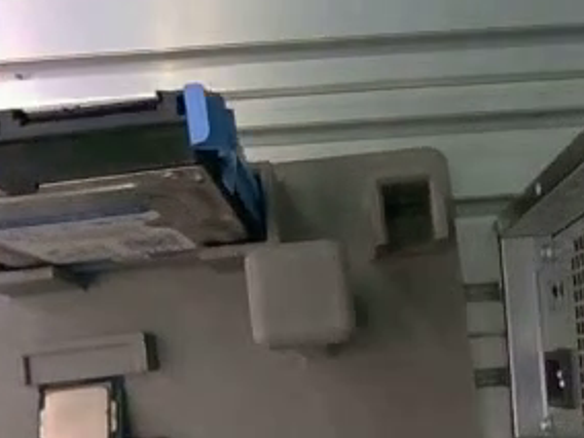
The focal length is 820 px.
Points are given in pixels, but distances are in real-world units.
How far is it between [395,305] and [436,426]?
58 mm

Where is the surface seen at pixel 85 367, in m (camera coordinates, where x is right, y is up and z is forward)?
(-0.091, -0.066, 0.363)

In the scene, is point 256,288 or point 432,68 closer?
point 256,288

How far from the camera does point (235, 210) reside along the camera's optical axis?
0.293 m

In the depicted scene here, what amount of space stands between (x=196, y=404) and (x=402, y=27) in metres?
0.200

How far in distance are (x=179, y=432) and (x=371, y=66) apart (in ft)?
0.628

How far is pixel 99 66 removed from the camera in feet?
1.328

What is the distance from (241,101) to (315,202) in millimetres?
61

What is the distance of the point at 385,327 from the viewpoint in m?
0.366

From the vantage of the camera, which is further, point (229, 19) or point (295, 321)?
point (229, 19)

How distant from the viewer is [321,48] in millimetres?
399

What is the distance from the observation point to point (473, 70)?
392 mm

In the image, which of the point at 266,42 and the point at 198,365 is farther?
the point at 266,42

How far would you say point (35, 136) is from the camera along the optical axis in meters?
0.235

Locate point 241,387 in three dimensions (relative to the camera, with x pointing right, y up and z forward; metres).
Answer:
(-0.022, -0.076, 0.364)

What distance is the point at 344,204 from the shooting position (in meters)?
0.377

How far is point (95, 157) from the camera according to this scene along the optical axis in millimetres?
233

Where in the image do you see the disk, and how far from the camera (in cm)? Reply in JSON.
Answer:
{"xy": [42, 190], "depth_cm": 23.4}
